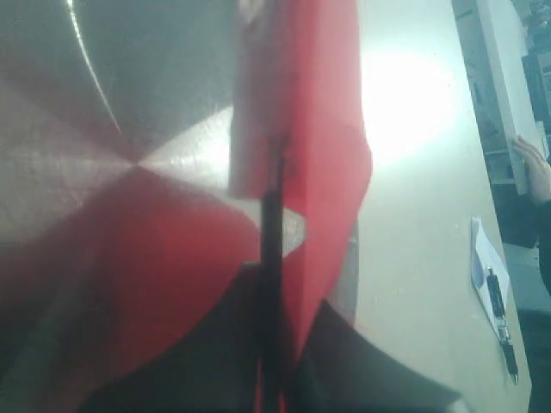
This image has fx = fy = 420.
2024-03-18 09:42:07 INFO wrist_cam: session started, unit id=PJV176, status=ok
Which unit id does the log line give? PJV176
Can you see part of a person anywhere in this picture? Yes, someone's hand is visible at the right edge.
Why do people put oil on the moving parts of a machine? Oil reduces friction and wear, so the parts move smoothly and last longer.
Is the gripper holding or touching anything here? It's hard to tell, but a red piece and a dark rod are close in front of a shiny metal surface.
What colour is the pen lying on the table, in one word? Black
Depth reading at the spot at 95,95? 14.6 cm
